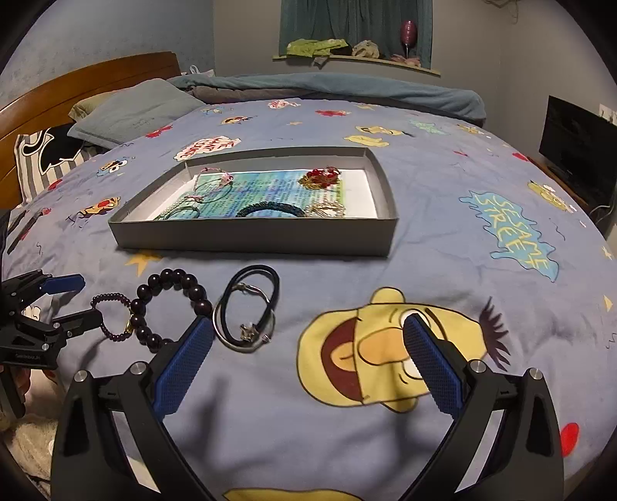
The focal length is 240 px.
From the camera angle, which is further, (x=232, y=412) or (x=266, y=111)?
(x=266, y=111)

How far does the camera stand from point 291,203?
0.845ft

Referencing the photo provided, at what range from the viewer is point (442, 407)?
0.197 feet

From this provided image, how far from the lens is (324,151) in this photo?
0.313m

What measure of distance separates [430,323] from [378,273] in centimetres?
5.4

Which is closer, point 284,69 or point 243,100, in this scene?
point 243,100

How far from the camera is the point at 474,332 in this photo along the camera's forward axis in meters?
0.132

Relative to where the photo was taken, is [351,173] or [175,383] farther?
[351,173]

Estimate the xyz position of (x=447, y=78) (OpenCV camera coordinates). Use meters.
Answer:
(1.362, -1.680, 1.502)

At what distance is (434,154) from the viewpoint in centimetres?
40.6

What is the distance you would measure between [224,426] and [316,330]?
0.289 ft

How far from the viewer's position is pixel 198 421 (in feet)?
0.361

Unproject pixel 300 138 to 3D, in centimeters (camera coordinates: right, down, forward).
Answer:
(-1.0, -24.7, 47.1)

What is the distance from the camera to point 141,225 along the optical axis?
189 mm

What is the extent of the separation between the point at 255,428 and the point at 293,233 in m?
0.137

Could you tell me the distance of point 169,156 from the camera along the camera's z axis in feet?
1.533

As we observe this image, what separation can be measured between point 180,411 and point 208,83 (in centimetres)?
153.1

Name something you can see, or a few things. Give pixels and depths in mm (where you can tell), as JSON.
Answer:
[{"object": "dark monitor", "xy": [579, 154]}, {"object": "small dark-red bead bracelet", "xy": [110, 299]}, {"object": "wooden headboard", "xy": [96, 77]}, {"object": "metal ring", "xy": [247, 308]}, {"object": "blue cartoon-print cover", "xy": [424, 270], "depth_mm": 165}, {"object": "large black bead bracelet", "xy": [170, 305]}]
